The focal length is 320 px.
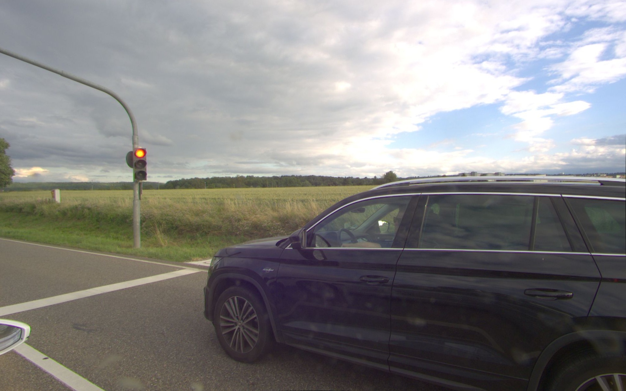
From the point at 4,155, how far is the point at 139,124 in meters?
38.3

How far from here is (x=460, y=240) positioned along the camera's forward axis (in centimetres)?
223

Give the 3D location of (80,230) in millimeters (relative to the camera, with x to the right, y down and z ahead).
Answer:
(-13520, 1627, 18606)

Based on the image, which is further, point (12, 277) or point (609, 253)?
point (12, 277)

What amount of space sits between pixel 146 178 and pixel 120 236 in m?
3.97

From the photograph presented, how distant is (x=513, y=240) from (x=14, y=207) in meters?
38.8

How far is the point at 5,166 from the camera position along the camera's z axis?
3517 centimetres

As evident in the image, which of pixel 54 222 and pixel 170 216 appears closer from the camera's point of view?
pixel 170 216

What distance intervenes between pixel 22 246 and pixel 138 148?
17.6ft

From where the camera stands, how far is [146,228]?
16.1 metres

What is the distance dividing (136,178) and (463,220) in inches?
460

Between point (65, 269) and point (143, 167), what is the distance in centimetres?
477

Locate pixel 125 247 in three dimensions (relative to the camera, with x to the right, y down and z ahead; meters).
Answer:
(-6.32, 1.48, 10.78)

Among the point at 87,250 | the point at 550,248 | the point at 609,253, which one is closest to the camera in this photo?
the point at 609,253

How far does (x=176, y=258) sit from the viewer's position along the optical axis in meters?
8.74

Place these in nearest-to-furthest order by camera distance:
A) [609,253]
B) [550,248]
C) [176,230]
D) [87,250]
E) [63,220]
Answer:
1. [609,253]
2. [550,248]
3. [87,250]
4. [176,230]
5. [63,220]

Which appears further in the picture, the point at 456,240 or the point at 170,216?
the point at 170,216

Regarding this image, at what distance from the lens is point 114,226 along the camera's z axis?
58.8 ft

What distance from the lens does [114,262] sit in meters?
8.19

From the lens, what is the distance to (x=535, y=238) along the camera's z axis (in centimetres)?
205

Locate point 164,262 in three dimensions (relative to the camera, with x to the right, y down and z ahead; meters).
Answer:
(-3.91, 1.53, 8.38)

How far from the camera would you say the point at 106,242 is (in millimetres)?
12422

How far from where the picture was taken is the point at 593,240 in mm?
1818
